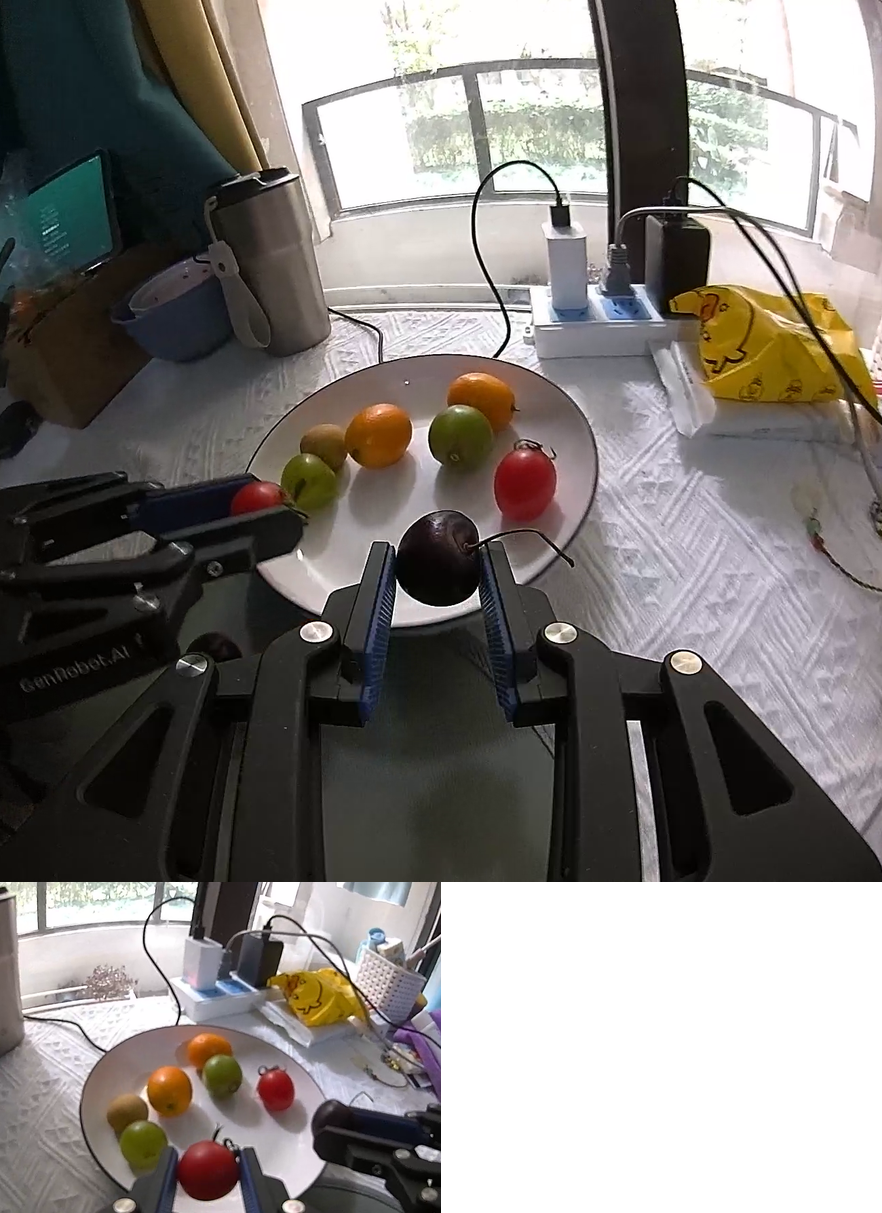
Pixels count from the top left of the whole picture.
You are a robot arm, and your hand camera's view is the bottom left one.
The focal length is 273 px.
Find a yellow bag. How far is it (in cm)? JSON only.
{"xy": [319, 997], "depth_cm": 28.4}
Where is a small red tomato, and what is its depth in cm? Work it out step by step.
Location: (276, 1090)
Edge pixels: (274, 1066), (276, 1113)
Size in the image = √((276 - 274)² + (1113 - 1066)²) = 47 px
Actual size ≈ 3.6 cm
Distance = focal length × actual size / size in the image = 273 × 3.6 / 47 = 20.9 cm
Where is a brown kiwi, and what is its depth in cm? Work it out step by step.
Location: (127, 1113)
Edge pixels: (107, 1122), (144, 1101)
Size in the image = √((144 - 107)² + (1122 - 1101)²) = 43 px
Actual size ≈ 2.8 cm
Distance = focal length × actual size / size in the image = 273 × 2.8 / 43 = 17.8 cm
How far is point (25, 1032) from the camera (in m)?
0.246
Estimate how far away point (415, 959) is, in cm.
32.0
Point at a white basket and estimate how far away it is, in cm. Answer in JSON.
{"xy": [386, 988], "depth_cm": 32.9}
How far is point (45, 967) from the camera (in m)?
1.319
